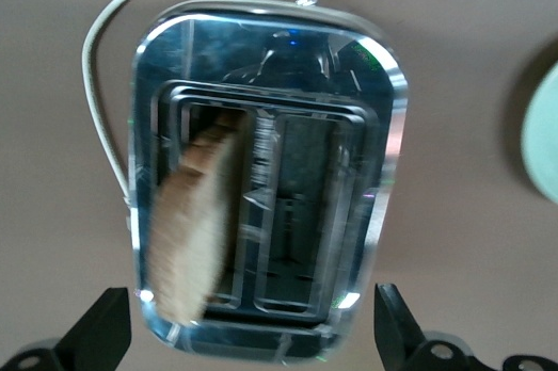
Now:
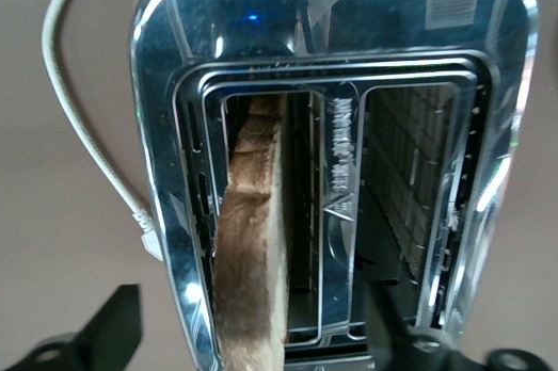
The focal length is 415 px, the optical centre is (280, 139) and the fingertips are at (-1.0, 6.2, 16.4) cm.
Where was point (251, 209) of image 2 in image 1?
[186, 178]
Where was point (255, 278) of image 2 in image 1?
[177, 221]
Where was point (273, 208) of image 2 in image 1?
[207, 185]
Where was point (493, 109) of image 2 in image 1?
[373, 146]
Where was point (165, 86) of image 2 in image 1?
[151, 90]
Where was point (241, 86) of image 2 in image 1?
[201, 99]
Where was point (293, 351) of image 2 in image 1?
[216, 311]
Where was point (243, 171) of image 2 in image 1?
[193, 155]
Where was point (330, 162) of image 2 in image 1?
[251, 161]
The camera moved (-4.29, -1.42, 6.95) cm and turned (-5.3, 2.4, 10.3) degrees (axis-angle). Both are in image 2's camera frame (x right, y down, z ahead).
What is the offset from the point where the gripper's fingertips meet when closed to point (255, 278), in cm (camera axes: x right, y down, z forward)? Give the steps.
Match in image 1: (177, 221)
Lens distortion: small
Without the rotation = (177, 221) rotated by (5.3, -2.4, -10.3) degrees = (173, 201)
Disparity in x = 173 - 255 = -82 px
Pixels from centre = 173 - 280 = -107 px
Depth = (focal length · move right - pixels from centre · move ahead) / disparity = (415 · (-4.29) - (-107) · 6.95) / (-82) = (-1780.35 - (-743.65)) / (-82) = -1036.7 / (-82) = 12.6 cm
Right of the camera = (x - centre x) · depth / focal length = (255 - 280) · 12.6 / 415 = -0.8 cm
Down from the camera = (y - centre y) · depth / focal length = (278 - 139) · 12.6 / 415 = 4.2 cm
Offset = (right, down, depth) - fingertips = (-0.8, 4.2, 12.6) - (-1.0, 6.2, 16.4) = (0.2, -2.0, -3.8) cm
Would closing now pinch that exact spot? no
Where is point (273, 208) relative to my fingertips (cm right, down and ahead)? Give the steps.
Match in image 1: (207, 185)
Lens distortion: small
Without the rotation = (207, 185) rotated by (5.3, -2.4, -10.3) degrees = (196, 161)
Disparity in x = 196 - 273 = -77 px
Pixels from centre = 196 - 280 = -84 px
Depth = (focal length · move right - pixels from centre · move ahead) / disparity = (415 · (-4.29) - (-84) · 6.95) / (-77) = (-1780.35 - (-583.8)) / (-77) = -1196.55 / (-77) = 15.5 cm
Right of the camera = (x - centre x) · depth / focal length = (273 - 280) · 15.5 / 415 = -0.3 cm
Down from the camera = (y - centre y) · depth / focal length = (208 - 139) · 15.5 / 415 = 2.6 cm
Offset = (right, down, depth) - fingertips = (-0.3, 2.6, 15.5) - (-1.0, 6.2, 16.4) = (0.7, -3.6, -0.9) cm
Would closing now pinch that exact spot? no
